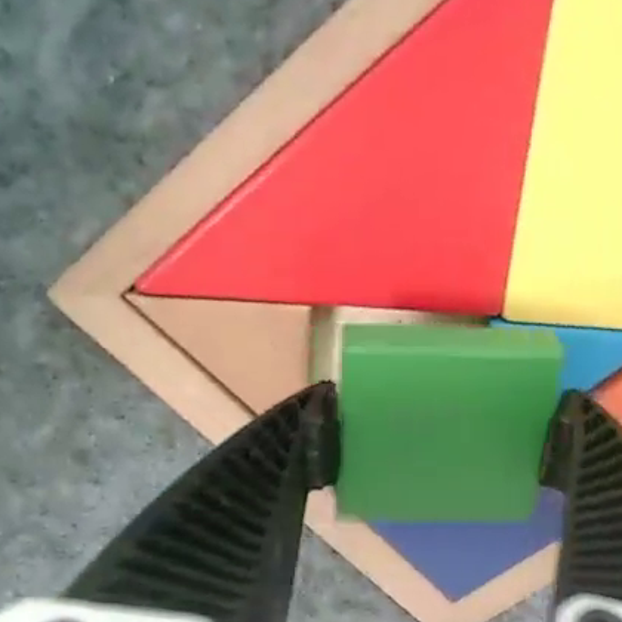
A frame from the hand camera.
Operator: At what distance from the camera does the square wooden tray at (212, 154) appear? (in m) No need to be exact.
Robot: It's about 0.12 meters away.
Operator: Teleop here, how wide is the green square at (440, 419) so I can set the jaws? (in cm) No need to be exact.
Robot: 4 centimeters
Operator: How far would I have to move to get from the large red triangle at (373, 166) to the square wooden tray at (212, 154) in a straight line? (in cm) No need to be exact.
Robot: approx 3 centimeters
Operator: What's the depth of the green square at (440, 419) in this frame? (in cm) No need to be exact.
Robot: Roughly 12 centimeters from the viewpoint.
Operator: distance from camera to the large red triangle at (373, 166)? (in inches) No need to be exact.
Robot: Its depth is about 5 inches.
